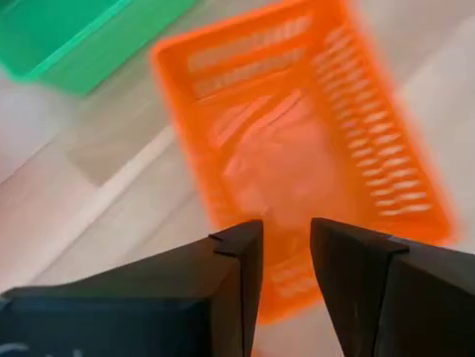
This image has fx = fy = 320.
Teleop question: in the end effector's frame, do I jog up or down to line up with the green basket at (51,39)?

For pointing at the green basket at (51,39), the required vertical shift in the tool frame is up.

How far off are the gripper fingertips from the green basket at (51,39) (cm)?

Right now, the green basket at (51,39) is 22.7 cm from the gripper tips.

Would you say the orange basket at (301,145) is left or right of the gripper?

With the gripper as reference, the orange basket at (301,145) sits to the right.

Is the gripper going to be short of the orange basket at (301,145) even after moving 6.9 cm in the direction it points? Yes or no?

yes

